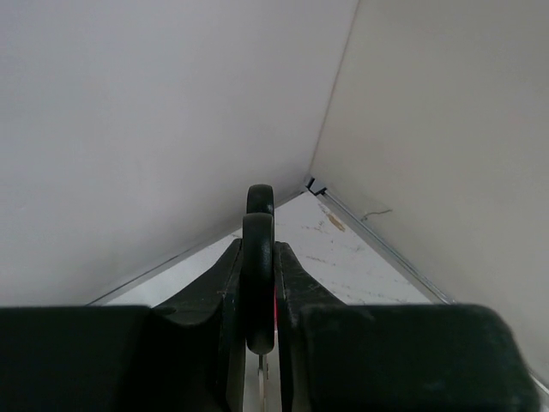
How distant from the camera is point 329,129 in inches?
16.81

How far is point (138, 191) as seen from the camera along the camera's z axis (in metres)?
0.286

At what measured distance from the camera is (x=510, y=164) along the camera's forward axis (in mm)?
291

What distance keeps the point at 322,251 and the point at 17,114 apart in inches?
11.69

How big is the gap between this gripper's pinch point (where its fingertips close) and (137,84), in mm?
153

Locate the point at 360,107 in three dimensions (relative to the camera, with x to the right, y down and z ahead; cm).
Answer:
(9.5, -11.7, 38.0)

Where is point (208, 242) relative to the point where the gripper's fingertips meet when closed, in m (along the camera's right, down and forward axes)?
(-0.070, 0.019, 0.227)

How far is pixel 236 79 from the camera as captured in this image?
0.282m

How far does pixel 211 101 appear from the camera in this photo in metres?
0.279

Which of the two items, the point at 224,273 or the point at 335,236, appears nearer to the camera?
the point at 224,273

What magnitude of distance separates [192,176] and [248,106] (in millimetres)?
84

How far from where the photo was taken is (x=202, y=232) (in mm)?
386

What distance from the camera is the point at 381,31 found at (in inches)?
12.85

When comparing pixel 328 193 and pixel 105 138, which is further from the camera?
pixel 328 193

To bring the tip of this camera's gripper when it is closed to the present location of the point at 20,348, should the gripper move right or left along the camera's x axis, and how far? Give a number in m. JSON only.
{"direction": "left", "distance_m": 0.019}

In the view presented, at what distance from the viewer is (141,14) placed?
198 mm

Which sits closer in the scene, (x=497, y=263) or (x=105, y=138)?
(x=105, y=138)

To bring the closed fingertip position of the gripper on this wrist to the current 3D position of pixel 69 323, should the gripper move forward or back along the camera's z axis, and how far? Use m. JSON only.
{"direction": "back", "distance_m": 0.116}

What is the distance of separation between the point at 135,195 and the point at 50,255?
0.080 m

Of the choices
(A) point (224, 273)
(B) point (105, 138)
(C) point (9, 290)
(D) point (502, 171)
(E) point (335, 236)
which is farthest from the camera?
(E) point (335, 236)

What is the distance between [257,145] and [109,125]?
0.163 meters

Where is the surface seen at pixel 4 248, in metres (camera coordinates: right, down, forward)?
(-0.192, 0.027, 0.235)

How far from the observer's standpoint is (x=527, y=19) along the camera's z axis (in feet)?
0.803

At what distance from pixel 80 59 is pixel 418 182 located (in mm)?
325

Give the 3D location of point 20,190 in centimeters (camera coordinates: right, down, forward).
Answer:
(-16.7, -1.3, 21.5)

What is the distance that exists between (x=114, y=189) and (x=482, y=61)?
319 millimetres

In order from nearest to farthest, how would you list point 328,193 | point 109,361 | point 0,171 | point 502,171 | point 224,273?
point 109,361
point 224,273
point 0,171
point 502,171
point 328,193
